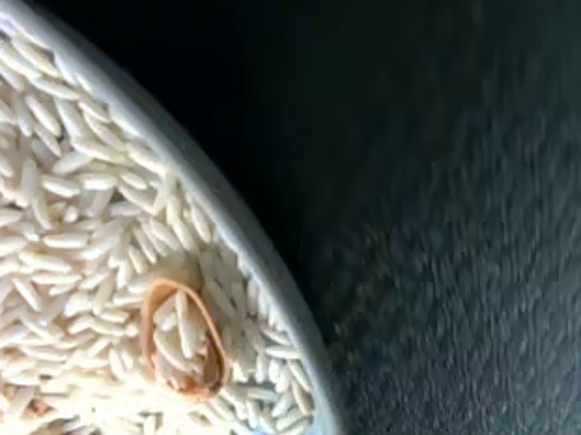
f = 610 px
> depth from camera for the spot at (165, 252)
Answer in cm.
10.0 cm from the camera.
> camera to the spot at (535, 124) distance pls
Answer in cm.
That's 8.7 cm.
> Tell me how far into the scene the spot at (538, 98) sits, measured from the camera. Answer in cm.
8.5 cm.
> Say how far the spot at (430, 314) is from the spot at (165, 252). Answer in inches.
Roughly 1.8 in.
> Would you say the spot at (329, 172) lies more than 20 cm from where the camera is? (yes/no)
No
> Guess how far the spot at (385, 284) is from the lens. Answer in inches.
The depth is 4.0 in.
